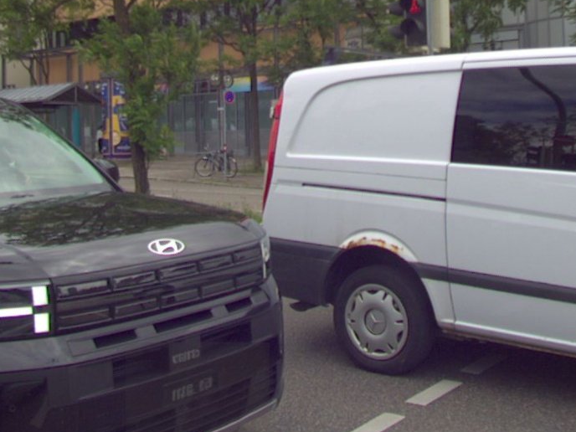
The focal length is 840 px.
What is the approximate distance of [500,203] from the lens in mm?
4560

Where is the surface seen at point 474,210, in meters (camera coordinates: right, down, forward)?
(1.02, -0.04, 4.64)

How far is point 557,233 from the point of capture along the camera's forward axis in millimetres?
4348

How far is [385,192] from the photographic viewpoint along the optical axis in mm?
4956

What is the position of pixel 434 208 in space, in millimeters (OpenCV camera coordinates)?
(828, -47, 4775)

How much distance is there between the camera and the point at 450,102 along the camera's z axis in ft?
20.2

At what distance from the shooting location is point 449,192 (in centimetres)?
470

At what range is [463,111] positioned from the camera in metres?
6.02

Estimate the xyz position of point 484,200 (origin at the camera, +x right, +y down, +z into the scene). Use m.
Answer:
(1.07, -0.09, 4.61)

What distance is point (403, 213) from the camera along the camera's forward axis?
490cm

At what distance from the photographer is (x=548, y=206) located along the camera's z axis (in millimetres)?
4424

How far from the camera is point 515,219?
14.7 ft
